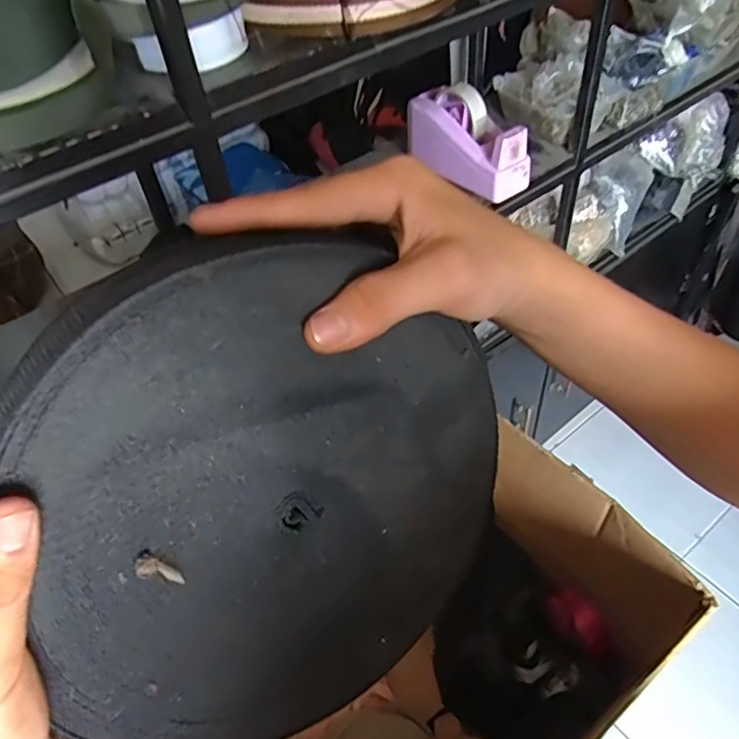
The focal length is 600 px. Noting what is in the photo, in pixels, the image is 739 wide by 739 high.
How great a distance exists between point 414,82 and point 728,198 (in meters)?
1.046

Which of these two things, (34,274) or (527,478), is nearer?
(527,478)

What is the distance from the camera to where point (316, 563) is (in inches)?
10.42

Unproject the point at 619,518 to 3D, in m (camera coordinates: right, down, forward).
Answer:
(0.269, 0.160, 0.639)

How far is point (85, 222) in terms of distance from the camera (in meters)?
2.326

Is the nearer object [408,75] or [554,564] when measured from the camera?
[554,564]

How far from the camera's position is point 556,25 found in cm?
98.2

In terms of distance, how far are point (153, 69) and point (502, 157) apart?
456mm

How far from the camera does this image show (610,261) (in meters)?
1.194

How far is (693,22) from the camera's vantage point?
0.943 m

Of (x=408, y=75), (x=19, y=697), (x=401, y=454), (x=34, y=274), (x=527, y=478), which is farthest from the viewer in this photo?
(x=34, y=274)

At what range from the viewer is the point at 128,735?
23.7 centimetres

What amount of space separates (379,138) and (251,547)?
228.7cm

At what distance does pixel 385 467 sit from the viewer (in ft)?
0.889

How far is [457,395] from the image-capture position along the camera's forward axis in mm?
281

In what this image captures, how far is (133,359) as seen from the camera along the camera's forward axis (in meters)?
0.197

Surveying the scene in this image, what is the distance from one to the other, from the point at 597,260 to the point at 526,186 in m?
0.412

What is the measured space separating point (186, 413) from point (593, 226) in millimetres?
1038

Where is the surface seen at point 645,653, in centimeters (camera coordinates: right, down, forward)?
(32.3, 33.1, 69.6)

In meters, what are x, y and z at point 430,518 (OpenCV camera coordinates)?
(0.030, 0.074, 0.295)

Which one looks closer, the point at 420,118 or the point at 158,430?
the point at 158,430

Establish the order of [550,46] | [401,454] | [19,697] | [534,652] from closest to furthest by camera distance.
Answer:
[19,697]
[401,454]
[534,652]
[550,46]

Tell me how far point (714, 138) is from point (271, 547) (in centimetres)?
138.1
